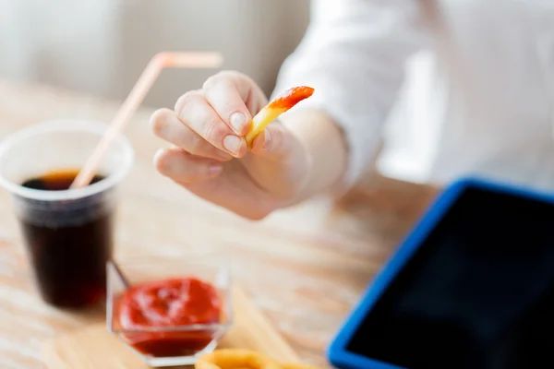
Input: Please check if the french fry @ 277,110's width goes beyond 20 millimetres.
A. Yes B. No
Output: B
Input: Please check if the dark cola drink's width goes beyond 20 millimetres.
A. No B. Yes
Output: B
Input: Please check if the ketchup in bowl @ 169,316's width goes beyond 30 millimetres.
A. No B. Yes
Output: B
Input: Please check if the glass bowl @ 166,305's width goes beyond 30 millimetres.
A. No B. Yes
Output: B
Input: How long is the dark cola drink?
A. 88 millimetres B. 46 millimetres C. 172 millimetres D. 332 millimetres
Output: A
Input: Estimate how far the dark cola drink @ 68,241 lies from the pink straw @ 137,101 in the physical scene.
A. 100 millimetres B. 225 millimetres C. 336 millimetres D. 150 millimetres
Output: A
